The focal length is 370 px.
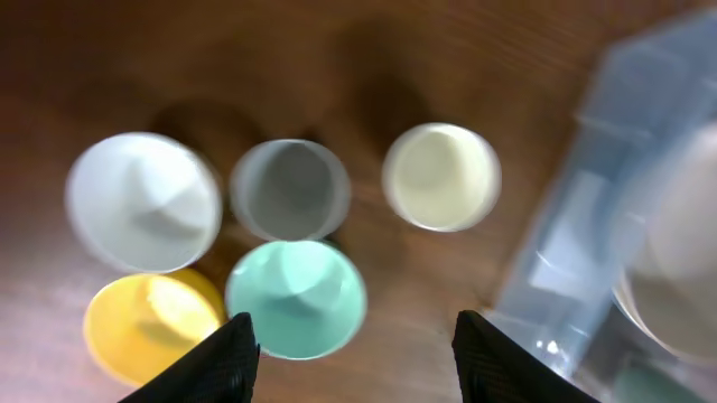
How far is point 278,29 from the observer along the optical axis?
0.311 metres

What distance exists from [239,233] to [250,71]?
0.152m

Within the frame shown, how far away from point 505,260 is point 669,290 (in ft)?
0.556

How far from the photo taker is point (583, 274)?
1.223ft

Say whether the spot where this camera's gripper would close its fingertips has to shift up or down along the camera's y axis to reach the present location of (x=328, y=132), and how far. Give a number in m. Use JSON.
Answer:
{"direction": "up", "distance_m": 0.098}

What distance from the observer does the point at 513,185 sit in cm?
34.9

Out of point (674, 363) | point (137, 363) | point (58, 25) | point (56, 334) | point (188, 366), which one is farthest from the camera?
point (674, 363)

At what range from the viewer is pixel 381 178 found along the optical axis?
34.5 centimetres

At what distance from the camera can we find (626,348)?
15.63 inches

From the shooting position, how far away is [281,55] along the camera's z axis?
316mm

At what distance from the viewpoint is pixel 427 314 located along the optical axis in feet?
1.250

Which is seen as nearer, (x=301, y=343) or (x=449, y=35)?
(x=449, y=35)

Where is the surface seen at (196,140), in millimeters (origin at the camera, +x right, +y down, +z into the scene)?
(-150, -57, 332)

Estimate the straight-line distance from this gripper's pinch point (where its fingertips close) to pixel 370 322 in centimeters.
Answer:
30.2

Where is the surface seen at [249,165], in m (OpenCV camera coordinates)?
(-0.082, -0.028, 0.269)

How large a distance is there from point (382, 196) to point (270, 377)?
0.773 ft

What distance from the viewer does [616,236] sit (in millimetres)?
362

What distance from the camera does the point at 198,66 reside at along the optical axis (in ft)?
1.040

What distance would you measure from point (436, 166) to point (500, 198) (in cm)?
7.3

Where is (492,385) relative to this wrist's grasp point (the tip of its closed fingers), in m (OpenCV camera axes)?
(0.027, 0.003, -0.023)

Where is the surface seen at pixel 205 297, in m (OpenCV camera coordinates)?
(-0.145, 0.088, 0.340)

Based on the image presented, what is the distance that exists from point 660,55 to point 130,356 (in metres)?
0.565

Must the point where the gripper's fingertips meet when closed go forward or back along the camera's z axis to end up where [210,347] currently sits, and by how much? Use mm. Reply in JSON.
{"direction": "back", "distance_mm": 23}

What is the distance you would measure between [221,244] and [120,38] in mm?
201

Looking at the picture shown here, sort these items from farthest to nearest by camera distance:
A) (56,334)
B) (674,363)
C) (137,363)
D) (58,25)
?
(674,363) → (56,334) → (137,363) → (58,25)

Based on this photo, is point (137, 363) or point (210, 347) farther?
point (137, 363)

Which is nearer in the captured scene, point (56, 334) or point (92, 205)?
point (92, 205)
